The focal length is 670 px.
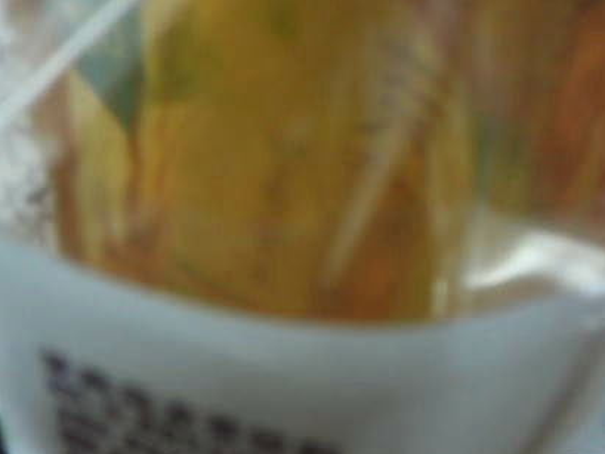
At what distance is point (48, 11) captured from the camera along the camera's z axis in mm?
310

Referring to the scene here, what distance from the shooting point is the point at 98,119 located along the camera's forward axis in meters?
0.281

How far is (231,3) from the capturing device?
28.5 centimetres

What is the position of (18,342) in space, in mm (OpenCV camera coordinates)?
(-94, 38, 217)

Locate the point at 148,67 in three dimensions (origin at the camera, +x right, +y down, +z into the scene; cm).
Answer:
(-6.6, -6.9, 28.5)

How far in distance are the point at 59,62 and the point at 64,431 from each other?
0.779 ft

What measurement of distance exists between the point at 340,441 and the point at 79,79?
0.229 meters

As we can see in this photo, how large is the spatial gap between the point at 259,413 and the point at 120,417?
62 millimetres

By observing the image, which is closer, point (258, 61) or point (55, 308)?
point (55, 308)

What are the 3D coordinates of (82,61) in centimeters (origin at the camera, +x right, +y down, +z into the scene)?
(-9.9, -7.5, 29.5)

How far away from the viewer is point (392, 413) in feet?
0.447

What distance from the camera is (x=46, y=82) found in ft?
0.968

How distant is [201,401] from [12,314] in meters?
0.106

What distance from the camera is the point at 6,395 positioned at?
0.183 m

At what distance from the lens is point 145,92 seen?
0.281 metres

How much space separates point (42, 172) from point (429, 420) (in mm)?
228

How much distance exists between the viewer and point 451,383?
0.253 metres

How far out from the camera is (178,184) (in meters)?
0.270

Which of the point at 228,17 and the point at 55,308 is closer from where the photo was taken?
the point at 55,308

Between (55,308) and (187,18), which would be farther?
(187,18)

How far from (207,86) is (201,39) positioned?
0.071 feet
